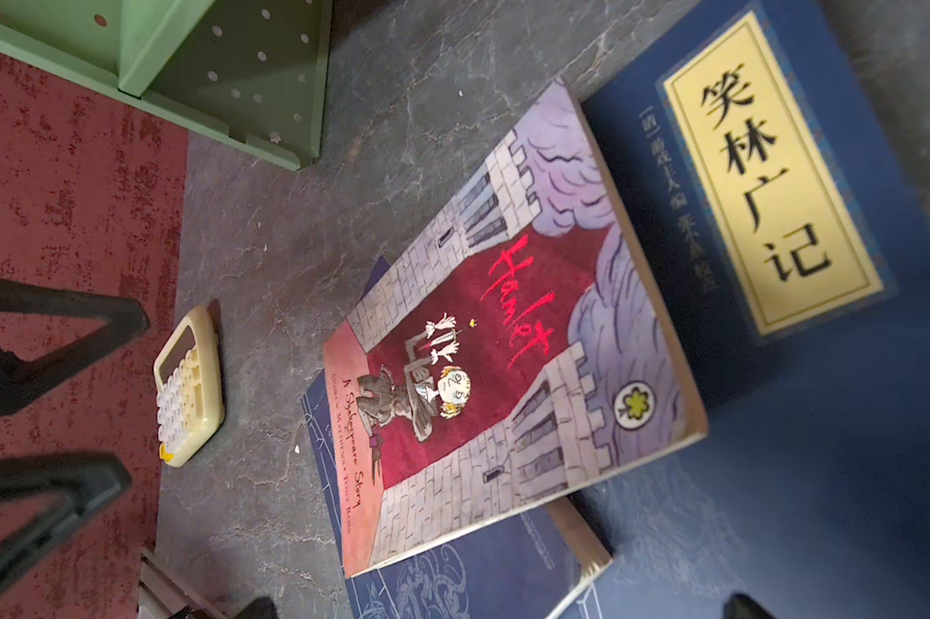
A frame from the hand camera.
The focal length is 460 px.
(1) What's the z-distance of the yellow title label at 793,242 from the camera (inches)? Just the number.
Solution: 5.3
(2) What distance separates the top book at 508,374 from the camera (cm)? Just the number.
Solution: 17.0
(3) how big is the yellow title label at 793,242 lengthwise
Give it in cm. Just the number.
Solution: 9.1
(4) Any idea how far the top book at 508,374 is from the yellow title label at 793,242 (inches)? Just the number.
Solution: 3.8
